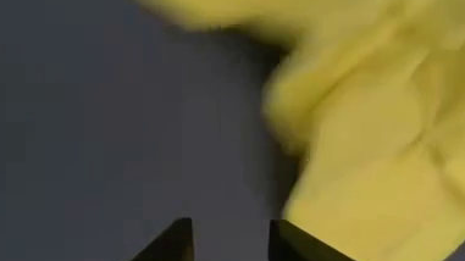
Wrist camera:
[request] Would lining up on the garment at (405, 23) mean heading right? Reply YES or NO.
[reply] YES.
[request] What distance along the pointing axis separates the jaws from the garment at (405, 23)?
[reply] Around 10.7 cm.
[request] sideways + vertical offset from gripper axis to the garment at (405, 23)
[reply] 8.7 cm right, 5.7 cm up.
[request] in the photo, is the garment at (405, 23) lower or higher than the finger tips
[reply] Higher.
